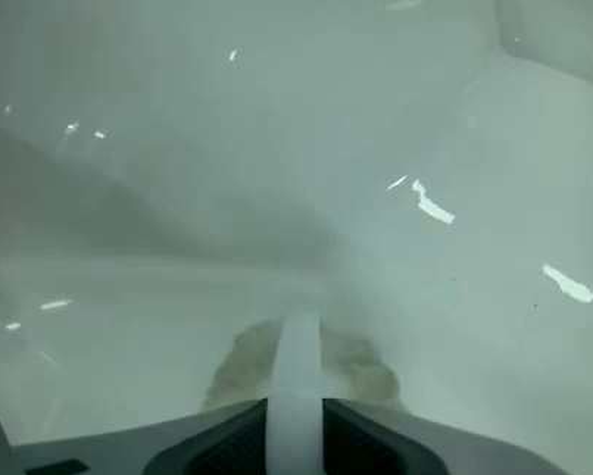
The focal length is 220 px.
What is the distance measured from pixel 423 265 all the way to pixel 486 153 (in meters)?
0.217

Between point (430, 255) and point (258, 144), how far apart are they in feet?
0.720

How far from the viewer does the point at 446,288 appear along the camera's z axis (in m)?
0.189

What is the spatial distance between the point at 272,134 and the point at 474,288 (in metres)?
0.264

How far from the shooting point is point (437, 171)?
26.7 cm

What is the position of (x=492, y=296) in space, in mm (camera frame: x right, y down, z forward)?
(187, 47, 165)

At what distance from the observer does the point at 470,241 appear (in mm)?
206

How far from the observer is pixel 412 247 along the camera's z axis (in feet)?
0.745

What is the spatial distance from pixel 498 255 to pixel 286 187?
236 mm

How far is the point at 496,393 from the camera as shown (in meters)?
0.118

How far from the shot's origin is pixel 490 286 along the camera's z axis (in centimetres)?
17.1

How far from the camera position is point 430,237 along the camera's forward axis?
22.7 cm

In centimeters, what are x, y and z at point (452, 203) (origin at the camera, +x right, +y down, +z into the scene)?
(18.7, -4.9, 24.1)

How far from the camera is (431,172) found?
0.265 meters

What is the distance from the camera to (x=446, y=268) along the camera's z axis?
0.658ft

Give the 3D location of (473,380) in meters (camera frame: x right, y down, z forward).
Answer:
(0.153, 0.114, 0.132)
